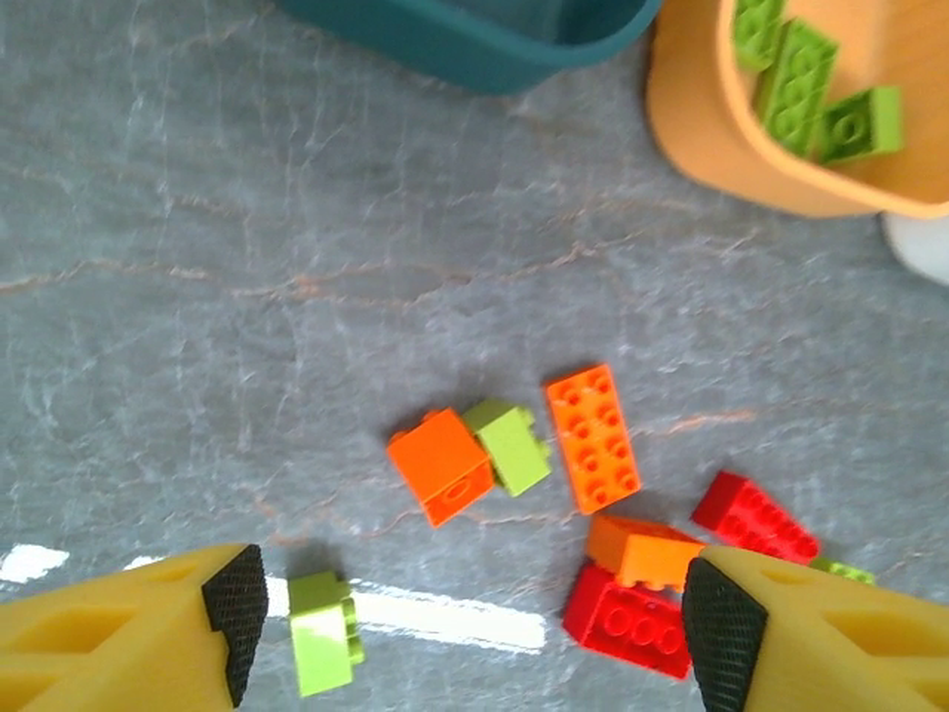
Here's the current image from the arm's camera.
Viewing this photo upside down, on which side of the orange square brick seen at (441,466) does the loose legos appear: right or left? left
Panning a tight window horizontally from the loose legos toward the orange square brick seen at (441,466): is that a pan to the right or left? left
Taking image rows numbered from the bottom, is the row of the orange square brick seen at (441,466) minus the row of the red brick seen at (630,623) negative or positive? positive
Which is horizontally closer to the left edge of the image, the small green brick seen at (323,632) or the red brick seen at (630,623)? the small green brick
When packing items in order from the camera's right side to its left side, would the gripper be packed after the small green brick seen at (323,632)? no
